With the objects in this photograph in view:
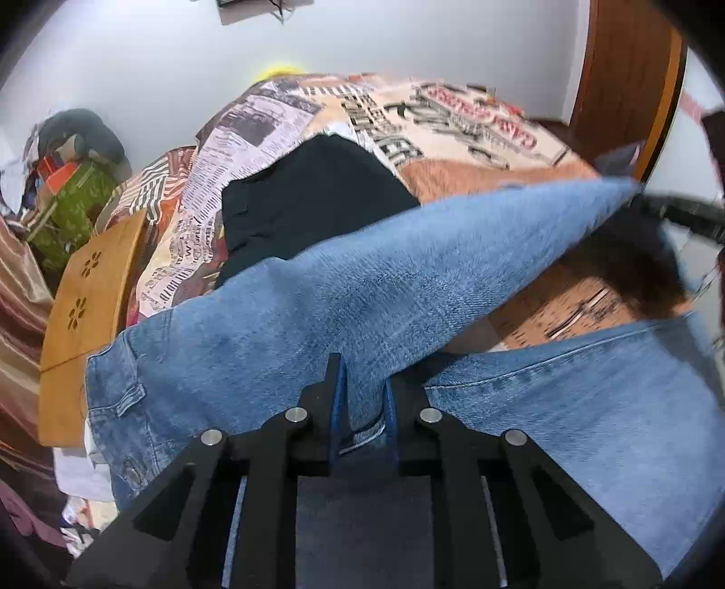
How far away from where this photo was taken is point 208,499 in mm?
42

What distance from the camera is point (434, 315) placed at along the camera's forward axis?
115 mm

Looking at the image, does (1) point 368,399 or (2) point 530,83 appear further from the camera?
(2) point 530,83

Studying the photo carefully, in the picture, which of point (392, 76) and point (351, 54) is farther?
point (351, 54)

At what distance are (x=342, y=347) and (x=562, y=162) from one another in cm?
47.2

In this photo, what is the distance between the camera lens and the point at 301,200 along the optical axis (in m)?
0.307

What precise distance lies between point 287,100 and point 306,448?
0.592 meters

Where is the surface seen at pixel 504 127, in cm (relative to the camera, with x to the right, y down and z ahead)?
(25.2, -29.5, 38.8)

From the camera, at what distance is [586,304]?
167 mm

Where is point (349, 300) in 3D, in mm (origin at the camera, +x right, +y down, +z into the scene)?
(-7, 3, 121)

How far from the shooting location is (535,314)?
0.169 metres

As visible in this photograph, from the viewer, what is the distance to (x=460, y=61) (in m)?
1.126

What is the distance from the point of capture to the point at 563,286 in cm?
17.8

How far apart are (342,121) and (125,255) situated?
0.498 metres

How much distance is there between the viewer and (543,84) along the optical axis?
129.3 centimetres

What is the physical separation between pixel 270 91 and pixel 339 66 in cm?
89.1

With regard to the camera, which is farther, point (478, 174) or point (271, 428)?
point (478, 174)
